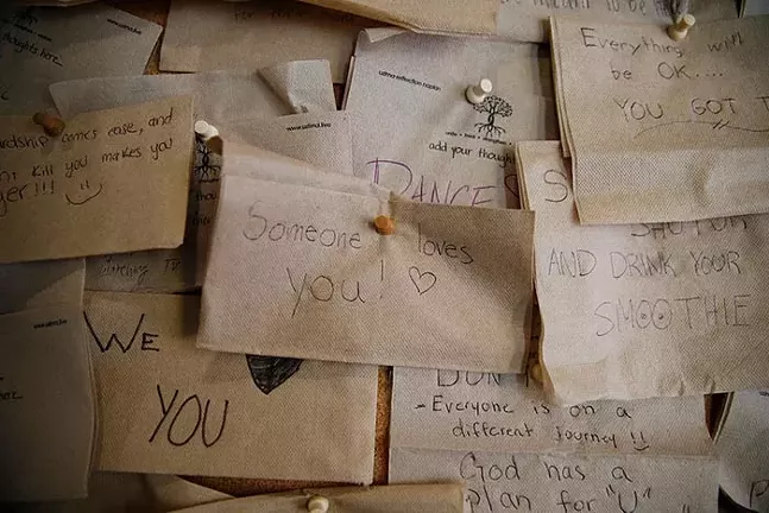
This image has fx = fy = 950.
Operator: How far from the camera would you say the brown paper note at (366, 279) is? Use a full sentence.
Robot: In this image, the depth of the brown paper note at (366, 279) is roughly 45.0 centimeters.
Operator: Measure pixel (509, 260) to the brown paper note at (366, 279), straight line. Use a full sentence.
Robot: Pixel (509, 260) and the brown paper note at (366, 279) are 6.9 centimeters apart.
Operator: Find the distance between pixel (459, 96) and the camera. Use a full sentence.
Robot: The photo places pixel (459, 96) at a depth of 49.1 centimeters.
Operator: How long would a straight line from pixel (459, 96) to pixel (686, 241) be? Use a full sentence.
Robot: The Euclidean distance from pixel (459, 96) to pixel (686, 241) measures 13.7 centimeters.
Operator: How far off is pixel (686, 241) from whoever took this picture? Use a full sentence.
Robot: The distance between the lens and pixel (686, 241) is 47.9 centimeters.
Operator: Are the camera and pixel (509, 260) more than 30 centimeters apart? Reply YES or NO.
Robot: YES
